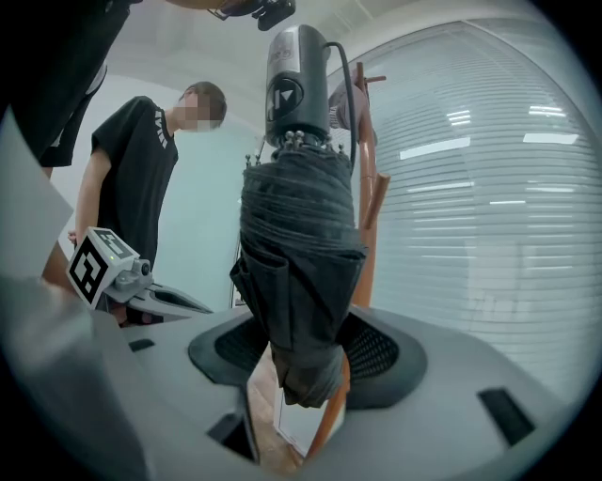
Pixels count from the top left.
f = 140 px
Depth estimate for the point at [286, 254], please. About 59 mm.
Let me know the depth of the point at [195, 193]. That's 946 mm.
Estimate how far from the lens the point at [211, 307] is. About 1019 mm from the camera.
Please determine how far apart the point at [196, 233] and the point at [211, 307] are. Close to 639 mm.
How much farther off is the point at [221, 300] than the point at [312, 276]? 1024 mm, approximately.
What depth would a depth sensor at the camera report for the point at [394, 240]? 307 mm.
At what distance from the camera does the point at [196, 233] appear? Estimated at 964 mm.
